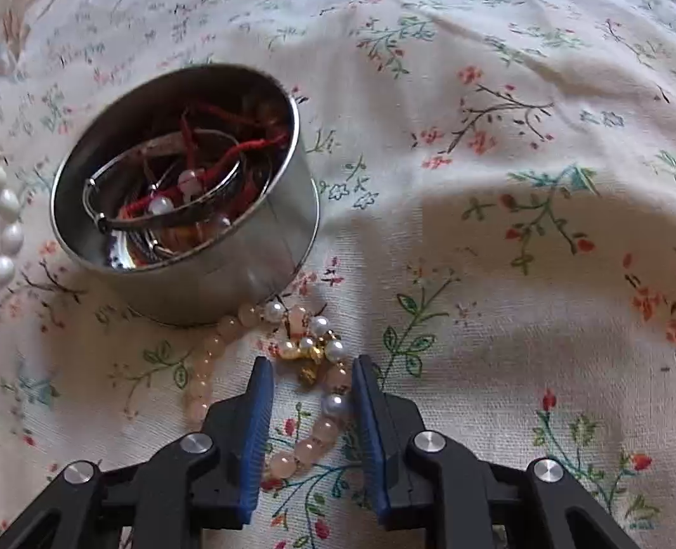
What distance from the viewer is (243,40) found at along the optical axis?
0.21 metres

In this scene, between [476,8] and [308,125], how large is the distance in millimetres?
137

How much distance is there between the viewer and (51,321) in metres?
0.14

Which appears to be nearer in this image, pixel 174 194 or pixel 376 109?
pixel 174 194

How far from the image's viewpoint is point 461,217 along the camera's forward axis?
0.12 meters

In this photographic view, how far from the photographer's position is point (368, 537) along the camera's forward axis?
3.32 inches

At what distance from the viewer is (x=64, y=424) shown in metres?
0.12

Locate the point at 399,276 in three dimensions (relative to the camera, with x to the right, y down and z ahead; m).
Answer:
(0.020, 0.000, 0.124)

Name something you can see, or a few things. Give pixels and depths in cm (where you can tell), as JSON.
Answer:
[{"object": "floral bedspread", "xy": [565, 168], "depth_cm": 10.2}, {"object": "round metal tin", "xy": [197, 257], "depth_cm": 10.4}, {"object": "pink bead bracelet", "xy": [305, 421]}]

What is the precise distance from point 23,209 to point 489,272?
22.5 cm

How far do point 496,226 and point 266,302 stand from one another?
0.08m

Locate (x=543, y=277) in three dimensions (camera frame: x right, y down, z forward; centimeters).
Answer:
(6.1, 0.1, 10.5)

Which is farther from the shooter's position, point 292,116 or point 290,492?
point 292,116

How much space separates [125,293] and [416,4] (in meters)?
0.21

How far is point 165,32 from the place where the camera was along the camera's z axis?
296 millimetres

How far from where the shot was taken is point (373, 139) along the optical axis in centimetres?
16.0

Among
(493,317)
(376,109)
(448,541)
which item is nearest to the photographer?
(448,541)

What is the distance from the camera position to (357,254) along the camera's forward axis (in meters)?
0.13
